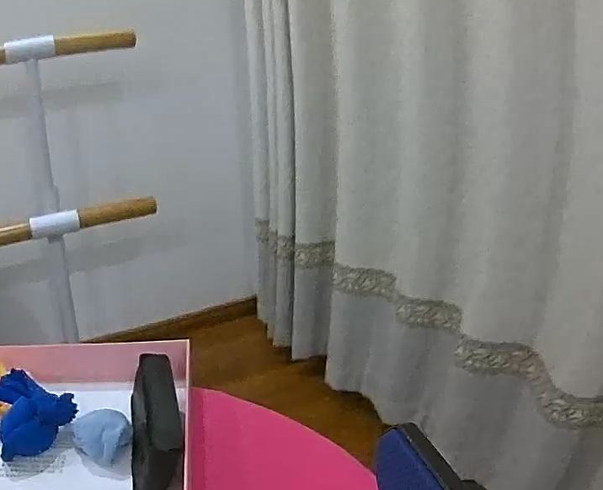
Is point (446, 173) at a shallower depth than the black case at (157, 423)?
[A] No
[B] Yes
[A] No
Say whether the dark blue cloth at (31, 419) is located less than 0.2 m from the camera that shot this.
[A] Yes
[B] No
[B] No
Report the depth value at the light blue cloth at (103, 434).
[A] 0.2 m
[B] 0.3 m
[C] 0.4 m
[C] 0.4 m
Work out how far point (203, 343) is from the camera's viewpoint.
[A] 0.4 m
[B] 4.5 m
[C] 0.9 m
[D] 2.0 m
[D] 2.0 m
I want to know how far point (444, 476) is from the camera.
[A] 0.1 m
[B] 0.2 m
[A] 0.1 m
